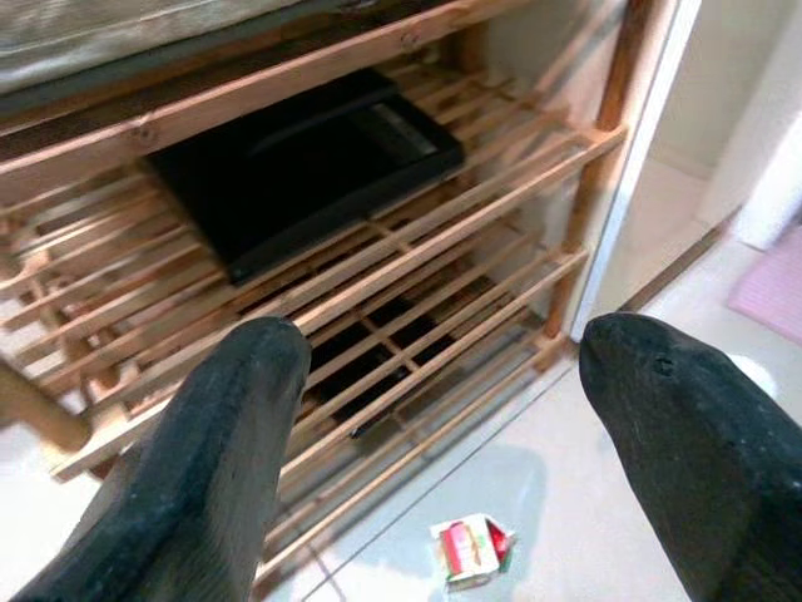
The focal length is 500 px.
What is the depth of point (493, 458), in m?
0.79
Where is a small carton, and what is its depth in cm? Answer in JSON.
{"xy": [471, 544], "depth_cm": 65.0}
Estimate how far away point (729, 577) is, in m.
0.07
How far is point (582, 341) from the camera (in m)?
0.10
